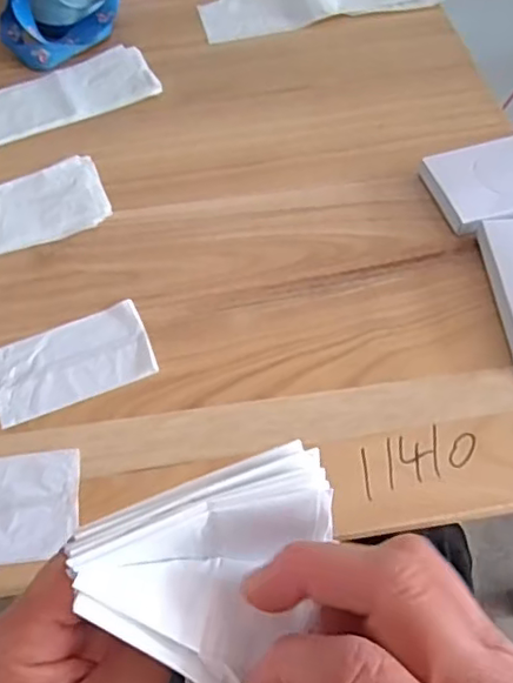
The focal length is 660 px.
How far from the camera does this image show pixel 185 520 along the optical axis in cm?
19.3

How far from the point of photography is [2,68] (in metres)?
0.744

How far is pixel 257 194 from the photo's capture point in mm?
604

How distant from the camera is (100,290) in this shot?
0.554m

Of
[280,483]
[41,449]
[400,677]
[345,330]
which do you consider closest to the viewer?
[400,677]

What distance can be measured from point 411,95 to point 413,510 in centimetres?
42.2

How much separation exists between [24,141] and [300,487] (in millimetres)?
579

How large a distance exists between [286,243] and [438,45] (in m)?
0.315

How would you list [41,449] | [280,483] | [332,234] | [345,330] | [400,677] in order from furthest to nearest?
[332,234], [345,330], [41,449], [280,483], [400,677]

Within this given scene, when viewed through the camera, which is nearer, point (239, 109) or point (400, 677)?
point (400, 677)

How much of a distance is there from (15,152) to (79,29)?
199 millimetres

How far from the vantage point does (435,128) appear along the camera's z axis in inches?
25.20

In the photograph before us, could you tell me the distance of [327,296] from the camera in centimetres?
54.2

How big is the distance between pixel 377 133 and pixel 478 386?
283 mm

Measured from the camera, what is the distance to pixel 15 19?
0.700m

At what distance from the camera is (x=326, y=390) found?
49.6cm

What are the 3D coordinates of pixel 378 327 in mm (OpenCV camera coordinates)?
(96, -11, 524)

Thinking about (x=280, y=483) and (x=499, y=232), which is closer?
(x=280, y=483)

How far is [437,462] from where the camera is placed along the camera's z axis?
46.1 cm

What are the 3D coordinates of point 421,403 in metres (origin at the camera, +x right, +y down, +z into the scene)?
(0.121, 0.045, 0.486)

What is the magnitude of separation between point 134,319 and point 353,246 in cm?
19.8

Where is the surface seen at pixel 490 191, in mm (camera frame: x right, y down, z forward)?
(202, -130, 572)

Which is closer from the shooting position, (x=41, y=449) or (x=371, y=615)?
(x=371, y=615)
